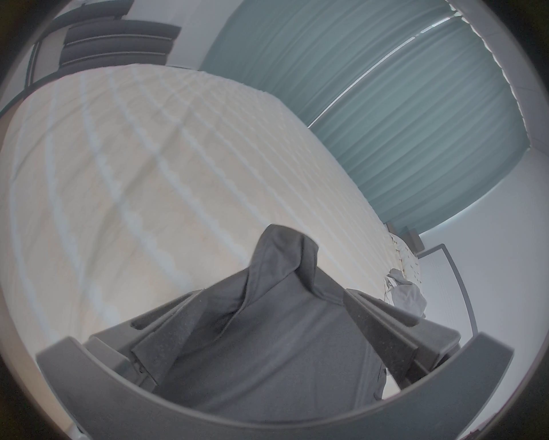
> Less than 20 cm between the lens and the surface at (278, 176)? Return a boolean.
false
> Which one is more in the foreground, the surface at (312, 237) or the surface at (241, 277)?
the surface at (241, 277)
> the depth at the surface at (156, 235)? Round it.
14 cm
